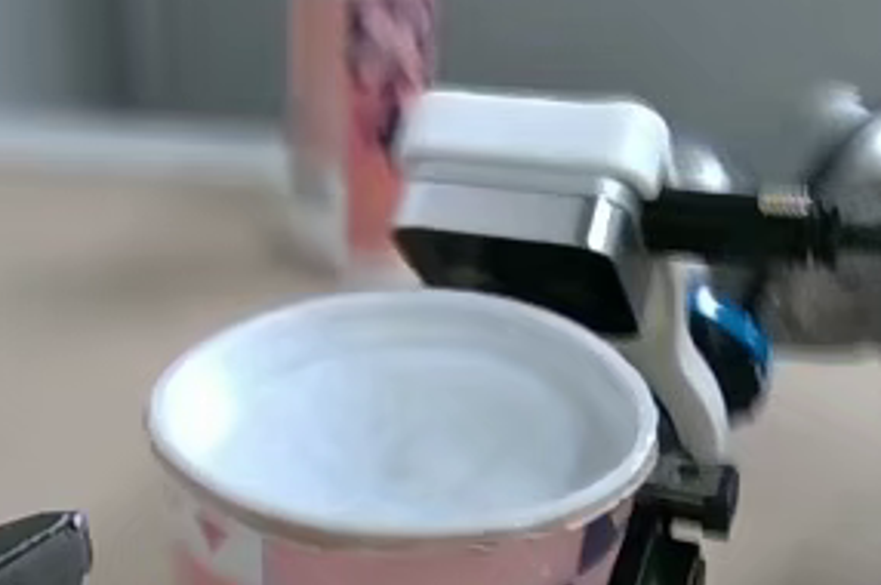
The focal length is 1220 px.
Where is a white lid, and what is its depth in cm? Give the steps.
Position in the image: (377, 417)
Opposite edges: (149, 415), (654, 415)
Apparent span = 654 - 149 = 505 px
Real span ≈ 6.8 cm
Depth = focal length × real span / apparent span = 1220 × 6.8 / 505 = 16.4 cm
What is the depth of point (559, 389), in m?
0.177
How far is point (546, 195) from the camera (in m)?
0.226
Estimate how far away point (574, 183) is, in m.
0.225
